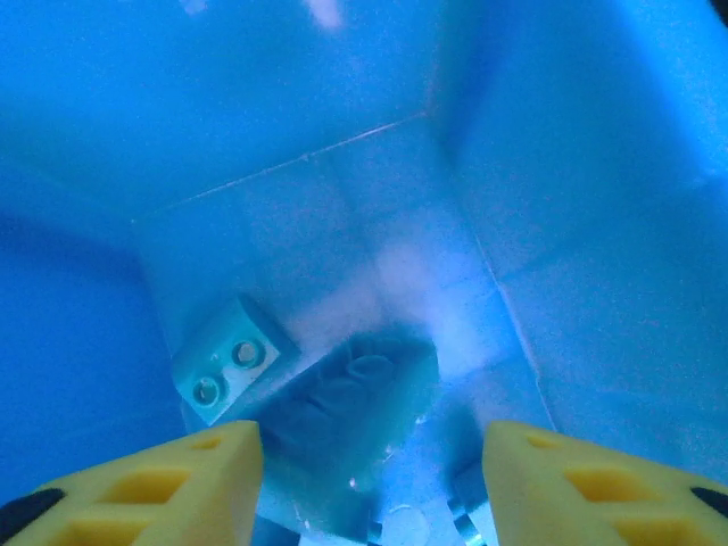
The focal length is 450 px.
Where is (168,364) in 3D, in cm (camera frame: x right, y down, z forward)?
(-7.3, 3.2, 16.5)

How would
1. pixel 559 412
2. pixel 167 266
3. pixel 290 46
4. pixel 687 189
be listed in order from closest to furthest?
pixel 687 189 < pixel 290 46 < pixel 559 412 < pixel 167 266

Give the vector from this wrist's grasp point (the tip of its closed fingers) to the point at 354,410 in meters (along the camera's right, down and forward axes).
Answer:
(-0.004, 0.001, 0.025)

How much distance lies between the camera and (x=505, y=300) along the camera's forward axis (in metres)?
0.162

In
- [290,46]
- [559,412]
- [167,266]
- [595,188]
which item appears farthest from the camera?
[167,266]

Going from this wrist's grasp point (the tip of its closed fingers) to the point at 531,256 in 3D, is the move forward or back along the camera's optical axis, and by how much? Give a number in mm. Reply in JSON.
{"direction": "forward", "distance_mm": 32}

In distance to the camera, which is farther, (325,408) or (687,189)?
(325,408)

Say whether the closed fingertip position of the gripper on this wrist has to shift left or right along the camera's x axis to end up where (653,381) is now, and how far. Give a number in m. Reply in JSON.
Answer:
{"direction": "right", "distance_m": 0.057}

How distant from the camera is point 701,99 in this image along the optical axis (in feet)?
0.203

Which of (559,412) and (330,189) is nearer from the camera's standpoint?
(559,412)

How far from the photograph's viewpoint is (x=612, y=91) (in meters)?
0.071

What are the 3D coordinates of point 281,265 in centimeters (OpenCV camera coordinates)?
(-3.2, -0.5, 17.1)

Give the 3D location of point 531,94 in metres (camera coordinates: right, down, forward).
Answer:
(0.036, -0.039, 0.095)

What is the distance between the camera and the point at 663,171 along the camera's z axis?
0.067 meters

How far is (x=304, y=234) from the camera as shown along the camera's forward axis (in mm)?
172

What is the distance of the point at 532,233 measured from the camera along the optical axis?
119 mm

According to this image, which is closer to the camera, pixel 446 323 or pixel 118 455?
pixel 118 455

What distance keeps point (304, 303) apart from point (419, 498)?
81 mm

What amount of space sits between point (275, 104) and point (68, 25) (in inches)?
2.29

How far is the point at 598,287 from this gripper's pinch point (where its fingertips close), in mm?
60

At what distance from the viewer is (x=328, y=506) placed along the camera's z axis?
9.9 centimetres

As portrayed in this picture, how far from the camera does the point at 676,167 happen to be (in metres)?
0.065

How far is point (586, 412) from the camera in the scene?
0.417 ft

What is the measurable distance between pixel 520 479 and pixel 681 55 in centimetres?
6.9

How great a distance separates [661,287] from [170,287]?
0.158m

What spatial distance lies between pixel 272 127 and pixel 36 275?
0.267ft

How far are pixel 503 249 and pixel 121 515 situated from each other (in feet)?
0.405
